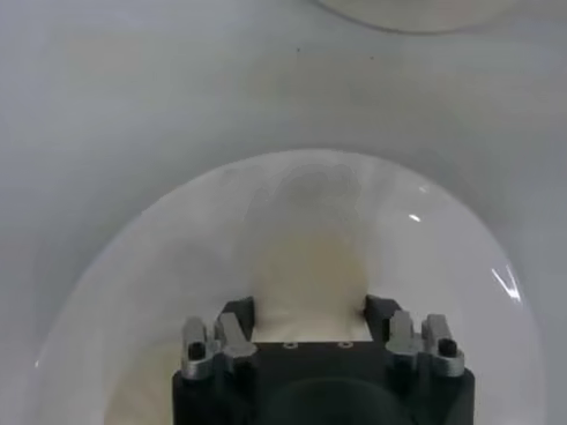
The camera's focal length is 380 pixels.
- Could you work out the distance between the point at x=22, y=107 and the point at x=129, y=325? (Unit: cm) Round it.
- 13 cm
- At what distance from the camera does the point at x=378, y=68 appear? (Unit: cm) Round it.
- 25 cm
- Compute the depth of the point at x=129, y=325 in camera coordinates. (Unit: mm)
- 212 mm
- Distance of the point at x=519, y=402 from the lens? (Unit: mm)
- 252 mm
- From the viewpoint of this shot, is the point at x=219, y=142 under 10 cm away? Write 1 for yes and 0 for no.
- 0
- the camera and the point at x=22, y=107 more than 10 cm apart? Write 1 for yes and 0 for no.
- 1
